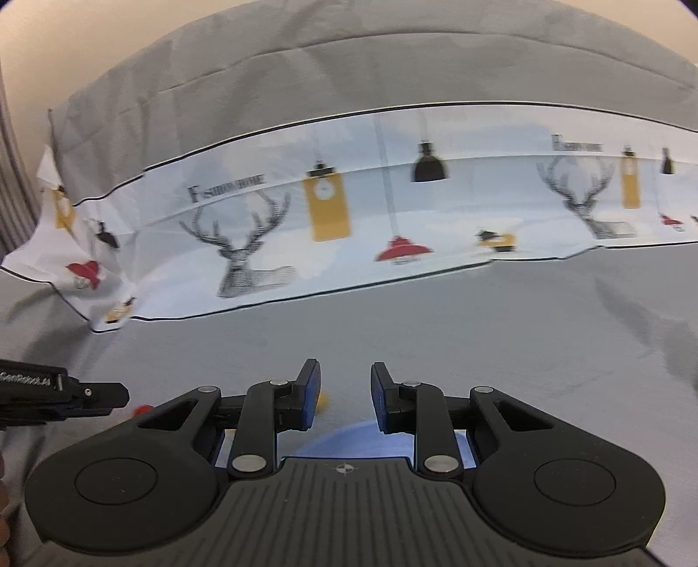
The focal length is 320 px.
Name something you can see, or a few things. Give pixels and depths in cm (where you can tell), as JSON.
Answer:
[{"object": "blue plate", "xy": [371, 438], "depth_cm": 24.8}, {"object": "small yellow fruit", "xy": [322, 400]}]

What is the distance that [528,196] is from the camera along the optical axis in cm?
48.9

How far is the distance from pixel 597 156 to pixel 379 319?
534mm

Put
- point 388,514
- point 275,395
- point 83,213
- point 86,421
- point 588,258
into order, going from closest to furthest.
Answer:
point 388,514
point 275,395
point 86,421
point 588,258
point 83,213

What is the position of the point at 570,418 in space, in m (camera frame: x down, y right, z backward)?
(0.116, 0.209, -0.233)

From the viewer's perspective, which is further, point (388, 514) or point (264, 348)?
point (264, 348)

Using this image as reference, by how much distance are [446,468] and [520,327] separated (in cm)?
32.4

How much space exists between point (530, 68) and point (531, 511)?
616 mm

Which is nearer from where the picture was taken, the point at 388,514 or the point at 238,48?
the point at 388,514

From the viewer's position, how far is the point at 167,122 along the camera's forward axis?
0.43 m

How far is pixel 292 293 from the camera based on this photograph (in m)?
0.44

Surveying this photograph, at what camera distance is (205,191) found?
0.49 metres

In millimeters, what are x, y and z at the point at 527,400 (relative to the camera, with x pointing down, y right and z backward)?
(102, 172, -261)

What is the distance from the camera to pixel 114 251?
49.3 cm

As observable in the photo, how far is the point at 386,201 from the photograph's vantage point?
19.98 inches

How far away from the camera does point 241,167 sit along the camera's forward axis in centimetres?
47.8

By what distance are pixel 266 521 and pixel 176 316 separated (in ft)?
1.51

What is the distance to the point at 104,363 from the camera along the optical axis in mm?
370
